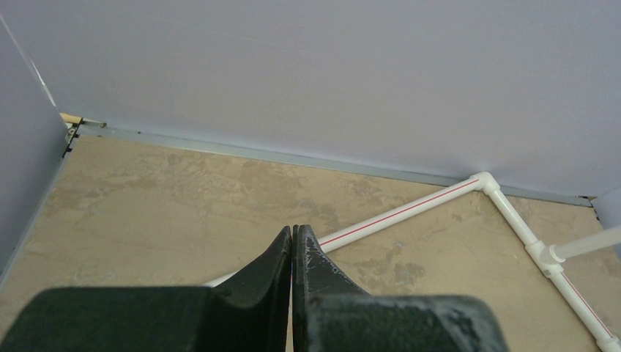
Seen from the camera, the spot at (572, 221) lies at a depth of 71.7 cm.
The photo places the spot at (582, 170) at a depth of 68.4 cm.
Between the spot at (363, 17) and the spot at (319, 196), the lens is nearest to the spot at (363, 17).
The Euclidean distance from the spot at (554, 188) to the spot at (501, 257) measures 28.3 cm.
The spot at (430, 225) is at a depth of 60.4 cm.
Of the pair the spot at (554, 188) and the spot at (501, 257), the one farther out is the spot at (554, 188).
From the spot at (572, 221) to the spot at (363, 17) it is 69.7 cm.
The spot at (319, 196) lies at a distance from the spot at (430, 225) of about 22.5 cm.
